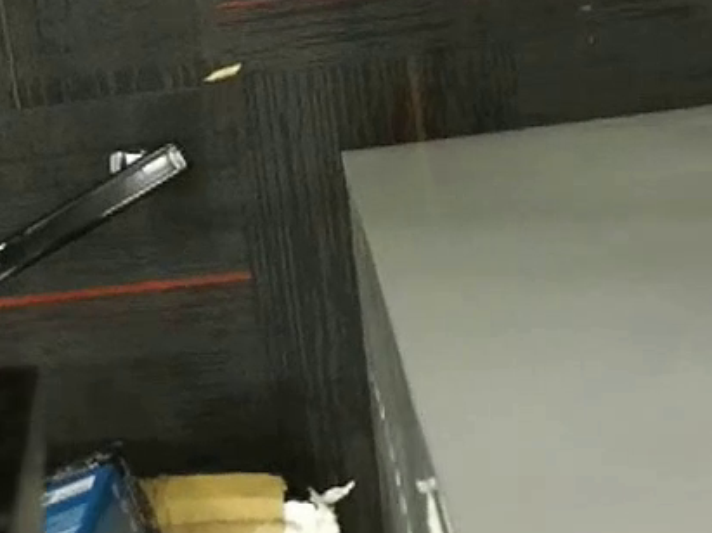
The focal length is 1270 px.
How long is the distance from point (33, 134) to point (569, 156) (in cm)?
55.8

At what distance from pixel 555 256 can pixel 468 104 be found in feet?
1.97

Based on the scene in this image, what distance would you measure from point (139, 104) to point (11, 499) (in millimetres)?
1236

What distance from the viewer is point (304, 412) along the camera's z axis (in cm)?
139.6

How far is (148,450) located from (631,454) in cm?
99.2

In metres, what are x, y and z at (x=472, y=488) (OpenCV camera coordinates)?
(0.038, 0.076, 0.447)

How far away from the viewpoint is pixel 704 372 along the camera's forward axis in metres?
0.54

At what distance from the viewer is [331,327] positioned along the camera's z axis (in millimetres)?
1382

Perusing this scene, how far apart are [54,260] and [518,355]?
861 millimetres

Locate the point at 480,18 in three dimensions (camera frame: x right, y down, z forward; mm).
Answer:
(121, -252, 1327)

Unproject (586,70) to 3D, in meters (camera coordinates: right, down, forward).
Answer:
(0.226, -0.199, 1.343)

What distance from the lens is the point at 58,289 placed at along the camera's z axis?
1.36m

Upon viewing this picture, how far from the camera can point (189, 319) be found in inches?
54.00

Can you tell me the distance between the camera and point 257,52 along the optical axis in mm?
1322

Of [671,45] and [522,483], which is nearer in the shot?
[522,483]

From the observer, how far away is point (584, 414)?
508 millimetres

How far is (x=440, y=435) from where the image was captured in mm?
500

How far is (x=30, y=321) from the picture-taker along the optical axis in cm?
136.3

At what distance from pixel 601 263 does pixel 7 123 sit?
0.78m
